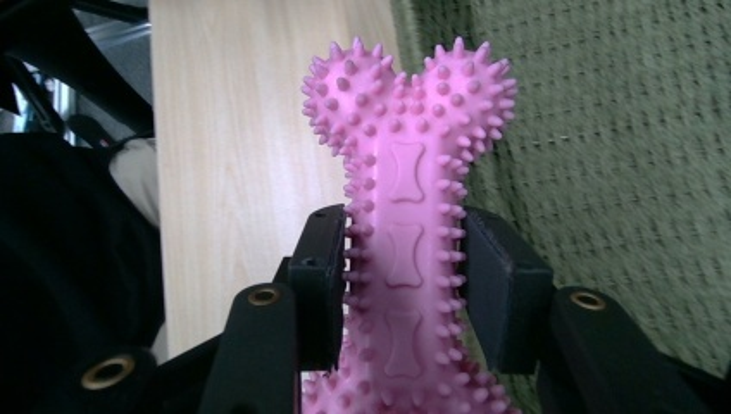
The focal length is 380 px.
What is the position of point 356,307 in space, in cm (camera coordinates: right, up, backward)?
(-0.2, -2.1, -7.8)

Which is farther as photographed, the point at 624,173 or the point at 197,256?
the point at 197,256

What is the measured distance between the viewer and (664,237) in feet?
0.781

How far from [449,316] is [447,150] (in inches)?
1.36

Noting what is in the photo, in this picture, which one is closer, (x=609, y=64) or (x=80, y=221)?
(x=609, y=64)

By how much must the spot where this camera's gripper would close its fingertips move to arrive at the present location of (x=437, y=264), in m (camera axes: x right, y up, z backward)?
(0.006, -0.005, 0.036)

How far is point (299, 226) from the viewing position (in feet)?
0.978

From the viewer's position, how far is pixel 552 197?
25.7 centimetres

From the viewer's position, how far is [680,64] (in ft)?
0.843

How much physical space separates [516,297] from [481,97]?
0.137ft

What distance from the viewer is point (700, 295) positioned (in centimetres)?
22.8

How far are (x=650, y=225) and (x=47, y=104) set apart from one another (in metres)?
1.577

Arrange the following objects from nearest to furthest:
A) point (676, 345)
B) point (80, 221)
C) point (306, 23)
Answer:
point (676, 345) → point (306, 23) → point (80, 221)

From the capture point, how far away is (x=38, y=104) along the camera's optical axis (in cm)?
117.6

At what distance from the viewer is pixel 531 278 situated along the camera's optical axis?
0.216 ft

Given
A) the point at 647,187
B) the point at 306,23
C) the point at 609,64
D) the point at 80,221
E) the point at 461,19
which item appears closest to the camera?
the point at 647,187

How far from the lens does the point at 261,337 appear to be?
0.183 ft

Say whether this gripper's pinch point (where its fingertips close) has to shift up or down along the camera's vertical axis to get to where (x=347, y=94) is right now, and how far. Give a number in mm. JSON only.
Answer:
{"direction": "up", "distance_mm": 31}

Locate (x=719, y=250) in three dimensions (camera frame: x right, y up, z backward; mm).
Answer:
(219, -27, -230)

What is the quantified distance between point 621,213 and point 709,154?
0.218 ft

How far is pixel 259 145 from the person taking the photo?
1.056 feet

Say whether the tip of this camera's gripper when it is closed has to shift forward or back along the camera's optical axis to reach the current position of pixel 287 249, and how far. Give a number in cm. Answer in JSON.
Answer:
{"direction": "forward", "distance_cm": 18.4}

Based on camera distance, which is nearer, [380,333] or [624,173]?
[380,333]

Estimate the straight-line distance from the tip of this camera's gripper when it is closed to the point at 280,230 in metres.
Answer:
0.204

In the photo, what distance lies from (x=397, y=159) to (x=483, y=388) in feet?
0.161

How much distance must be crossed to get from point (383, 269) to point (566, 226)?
21.9 centimetres

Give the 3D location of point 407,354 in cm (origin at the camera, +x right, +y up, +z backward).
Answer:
(0.8, -2.9, -7.3)
